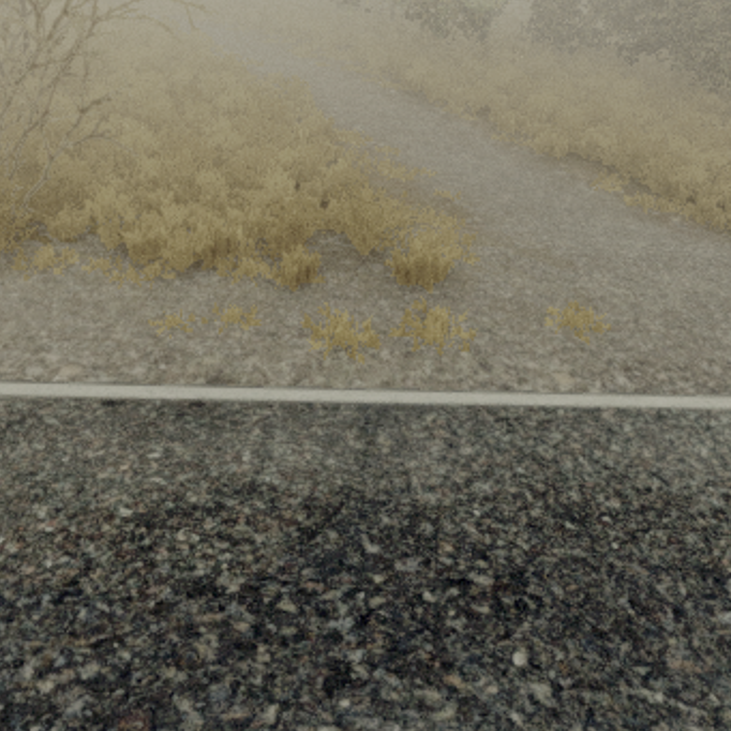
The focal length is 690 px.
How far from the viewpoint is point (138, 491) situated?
4.12m

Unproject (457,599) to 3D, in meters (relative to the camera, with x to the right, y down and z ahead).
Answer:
(0.47, 1.15, 3.70)

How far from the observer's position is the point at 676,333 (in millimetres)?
6705

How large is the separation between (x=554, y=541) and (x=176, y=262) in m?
4.40

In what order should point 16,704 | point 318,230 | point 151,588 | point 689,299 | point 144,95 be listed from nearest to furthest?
1. point 16,704
2. point 151,588
3. point 689,299
4. point 318,230
5. point 144,95

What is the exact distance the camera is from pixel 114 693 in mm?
3128

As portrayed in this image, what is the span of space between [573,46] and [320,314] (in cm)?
1941

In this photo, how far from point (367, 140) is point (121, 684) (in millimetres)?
10292

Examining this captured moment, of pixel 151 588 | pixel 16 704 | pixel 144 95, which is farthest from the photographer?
pixel 144 95

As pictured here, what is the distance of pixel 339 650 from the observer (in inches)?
134

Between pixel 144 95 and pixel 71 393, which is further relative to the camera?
pixel 144 95

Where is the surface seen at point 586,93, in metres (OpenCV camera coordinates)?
(5.25, -6.51, 15.63)

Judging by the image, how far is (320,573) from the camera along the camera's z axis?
376 cm

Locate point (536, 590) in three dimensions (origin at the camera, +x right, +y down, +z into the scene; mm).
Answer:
(891, 1139, 3795)

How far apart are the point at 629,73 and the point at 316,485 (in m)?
18.7

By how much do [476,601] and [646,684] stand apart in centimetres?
82

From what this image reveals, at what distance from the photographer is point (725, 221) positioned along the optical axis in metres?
9.67

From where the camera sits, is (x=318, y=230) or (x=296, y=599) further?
(x=318, y=230)

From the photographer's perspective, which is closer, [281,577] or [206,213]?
[281,577]

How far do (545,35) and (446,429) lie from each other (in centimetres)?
1889

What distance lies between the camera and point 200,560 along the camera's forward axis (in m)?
3.75

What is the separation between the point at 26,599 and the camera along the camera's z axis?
11.4 feet

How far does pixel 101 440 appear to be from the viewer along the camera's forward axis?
4477 millimetres
